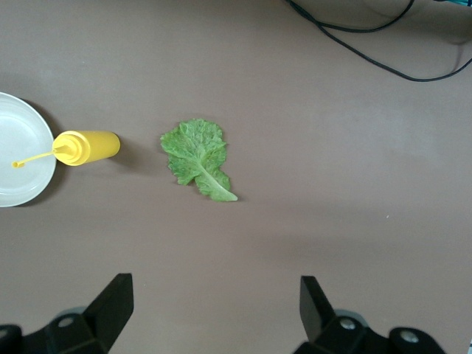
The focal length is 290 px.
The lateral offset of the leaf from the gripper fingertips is 64 millimetres left.
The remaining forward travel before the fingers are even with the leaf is 363 millimetres.
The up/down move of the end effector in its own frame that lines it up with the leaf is 77 millimetres up.
